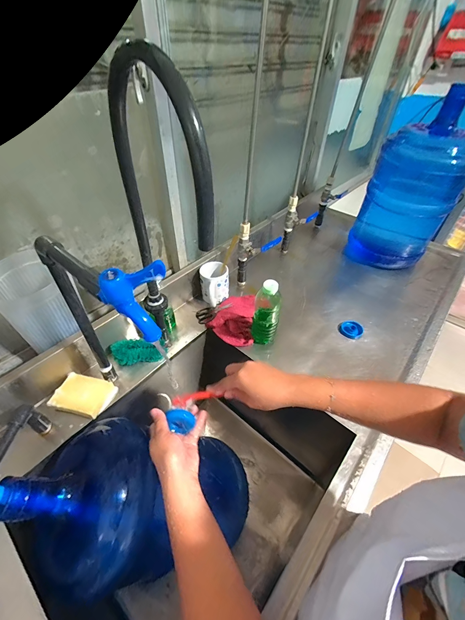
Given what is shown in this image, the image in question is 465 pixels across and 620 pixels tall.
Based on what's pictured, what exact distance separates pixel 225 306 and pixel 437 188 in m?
0.688

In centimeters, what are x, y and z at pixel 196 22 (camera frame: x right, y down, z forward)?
(-9.9, -79.2, 76.2)

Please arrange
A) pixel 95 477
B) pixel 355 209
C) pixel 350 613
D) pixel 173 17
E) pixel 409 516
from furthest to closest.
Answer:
pixel 355 209 → pixel 173 17 → pixel 95 477 → pixel 409 516 → pixel 350 613

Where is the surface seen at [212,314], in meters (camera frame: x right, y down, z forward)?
(-0.055, 0.011, 0.748)

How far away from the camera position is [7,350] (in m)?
0.633

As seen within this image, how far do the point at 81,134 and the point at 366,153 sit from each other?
153.0 centimetres

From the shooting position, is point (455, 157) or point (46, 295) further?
point (455, 157)

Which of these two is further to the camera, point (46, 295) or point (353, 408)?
point (46, 295)

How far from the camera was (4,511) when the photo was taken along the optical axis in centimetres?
37.3

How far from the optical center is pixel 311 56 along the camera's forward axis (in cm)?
98.8

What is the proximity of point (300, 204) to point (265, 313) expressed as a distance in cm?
77.3

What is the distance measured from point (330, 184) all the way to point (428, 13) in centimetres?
113.2

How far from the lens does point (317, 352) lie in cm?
71.6

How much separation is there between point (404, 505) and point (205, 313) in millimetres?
578

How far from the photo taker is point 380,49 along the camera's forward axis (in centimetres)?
138.0

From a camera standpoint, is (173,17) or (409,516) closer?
(409,516)

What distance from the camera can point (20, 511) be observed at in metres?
0.384

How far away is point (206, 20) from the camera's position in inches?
29.45

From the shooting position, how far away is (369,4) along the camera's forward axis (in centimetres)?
142.6

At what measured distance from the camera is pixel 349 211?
1263 millimetres

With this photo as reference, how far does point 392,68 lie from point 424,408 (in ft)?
5.595

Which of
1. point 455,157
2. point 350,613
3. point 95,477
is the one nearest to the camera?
point 350,613

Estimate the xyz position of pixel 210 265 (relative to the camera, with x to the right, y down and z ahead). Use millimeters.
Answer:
(-62, -129, 794)
